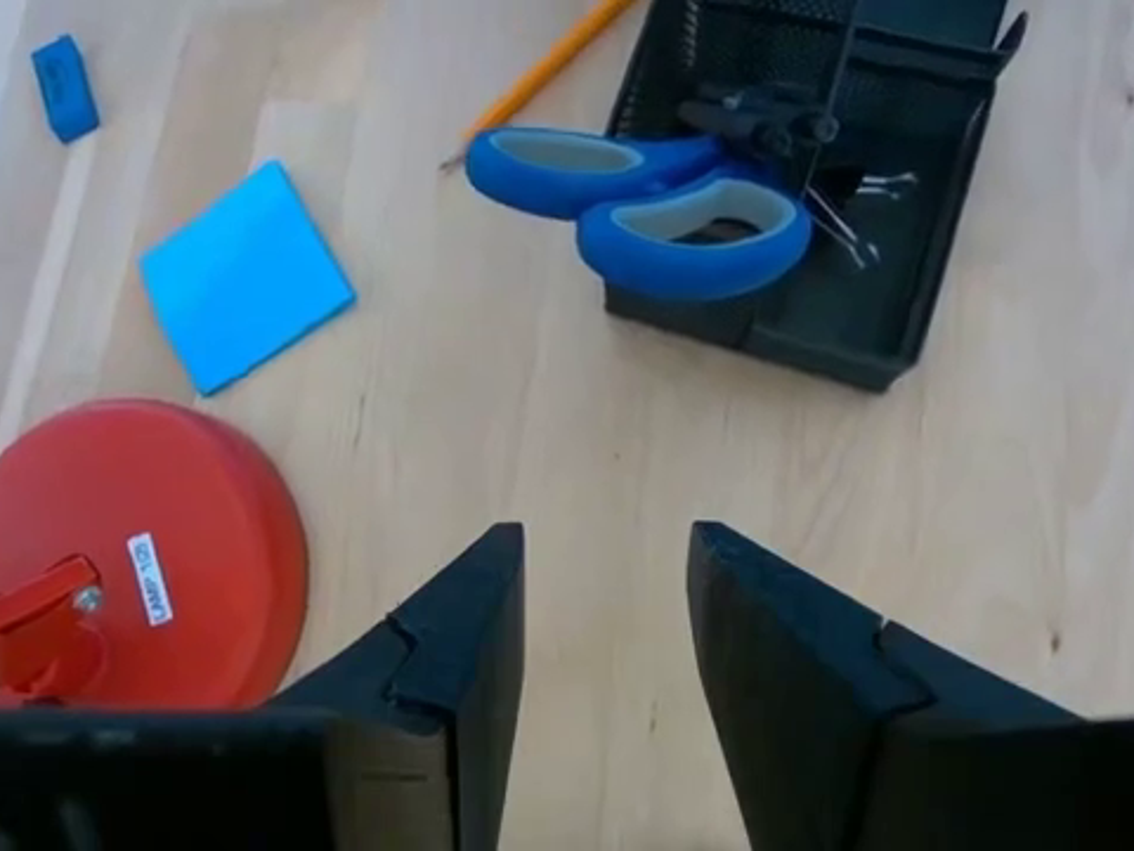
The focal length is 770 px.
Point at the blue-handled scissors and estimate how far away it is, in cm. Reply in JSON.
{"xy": [568, 173], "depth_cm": 16.6}
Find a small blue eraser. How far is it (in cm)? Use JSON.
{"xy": [57, 57], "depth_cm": 36.5}
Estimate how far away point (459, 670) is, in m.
0.065
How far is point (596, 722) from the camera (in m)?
0.269
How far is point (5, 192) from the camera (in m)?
0.364
